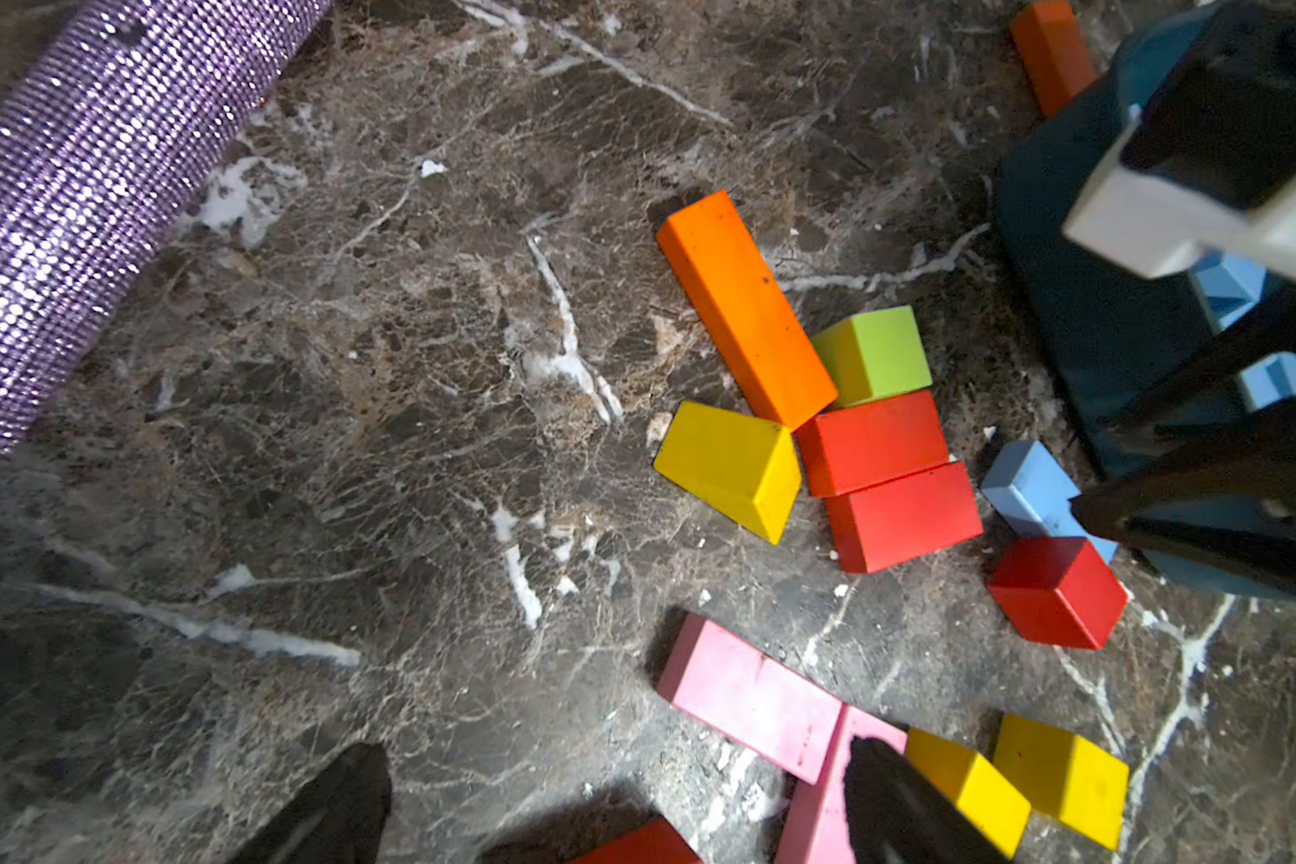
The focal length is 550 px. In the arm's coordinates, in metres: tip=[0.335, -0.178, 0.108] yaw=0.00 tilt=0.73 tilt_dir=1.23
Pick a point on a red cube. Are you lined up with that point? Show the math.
Red cube: at (1057, 589)
Going straight down, the gripper lands at: (529, 675)
Gap right in the image: about 0.197 m
Gap up in the image: about 0.022 m
Image right, in the arm's axes = (cos(yaw), sin(yaw)) = (cos(0.00), sin(0.00)) = (1.000, 0.000)
Image up, in the arm's axes = (-sin(yaw), cos(yaw)) = (0.000, 1.000)
Move = gap right * image right + gap up * image up = 0.197 * (1.000, 0.000) + 0.022 * (0.000, 1.000) = (0.197, 0.022) m
Target = tip + move = (0.335, -0.178) + (0.197, 0.022) = (0.532, -0.156) m
Length of the move = sqrt(0.197^2 + 0.022^2) = 0.198 m
Lined up (within 0.02 m)? 0.198 >= 0.02, so no
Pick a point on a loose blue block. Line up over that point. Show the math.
Loose blue block: at (1026, 488)
Going straight down, the gripper lands at: (529, 675)
Gap right in the image: about 0.206 m
Gap up in the image: about 0.061 m
Image right, in the arm's axes = (cos(yaw), sin(yaw)) = (cos(0.00), sin(0.00)) = (1.000, 0.000)
Image up, in the arm's axes = (-sin(yaw), cos(yaw)) = (0.000, 1.000)
Move = gap right * image right + gap up * image up = 0.206 * (1.000, 0.000) + 0.061 * (0.000, 1.000) = (0.206, 0.061) m
Target = tip + move = (0.335, -0.178) + (0.206, 0.061) = (0.541, -0.117) m
Length of the move = sqrt(0.206^2 + 0.061^2) = 0.215 m
Lined up already (within 0.02 m)? 0.215 >= 0.02, so no
